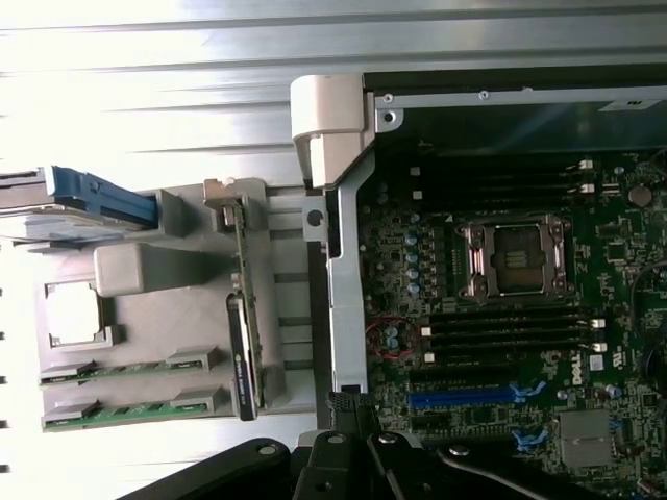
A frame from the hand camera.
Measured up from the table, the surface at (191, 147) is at 0.0 centimetres.
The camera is 37.4 centimetres above the table.
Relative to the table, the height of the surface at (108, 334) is 2.0 centimetres.
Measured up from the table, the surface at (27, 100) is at 0.0 centimetres.
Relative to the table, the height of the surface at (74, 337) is 2.2 centimetres.
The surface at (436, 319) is 1.9 centimetres above the table.
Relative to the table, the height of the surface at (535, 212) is 1.8 centimetres.
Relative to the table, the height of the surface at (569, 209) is 1.6 centimetres.
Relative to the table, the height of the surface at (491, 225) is 1.9 centimetres.
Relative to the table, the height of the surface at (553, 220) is 2.0 centimetres.
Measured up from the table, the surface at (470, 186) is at 1.9 centimetres.
